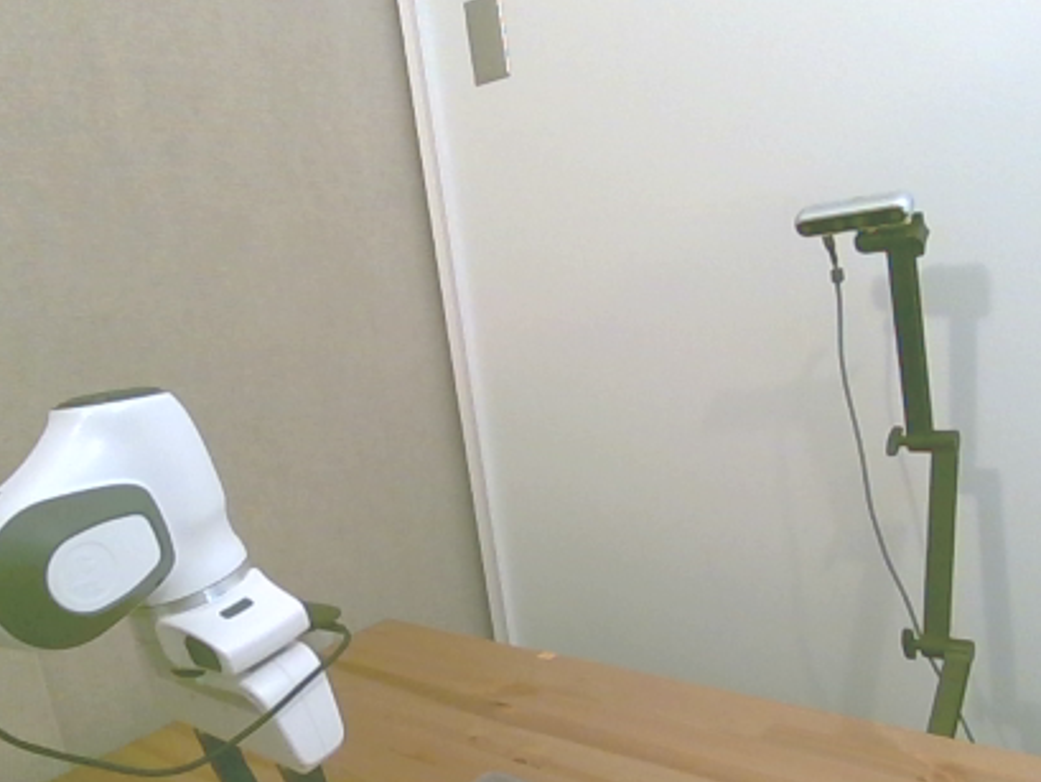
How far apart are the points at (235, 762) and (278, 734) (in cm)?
13.6
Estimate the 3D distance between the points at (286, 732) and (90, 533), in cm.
17.4
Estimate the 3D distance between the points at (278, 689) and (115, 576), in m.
0.12
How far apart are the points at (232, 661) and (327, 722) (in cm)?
7.6
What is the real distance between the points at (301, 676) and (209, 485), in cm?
13.8
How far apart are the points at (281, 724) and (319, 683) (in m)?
0.04
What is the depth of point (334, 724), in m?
0.66
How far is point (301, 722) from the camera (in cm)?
64.5
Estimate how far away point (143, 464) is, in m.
0.62
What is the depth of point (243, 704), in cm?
67.5
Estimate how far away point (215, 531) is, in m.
0.66
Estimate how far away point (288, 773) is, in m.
0.69
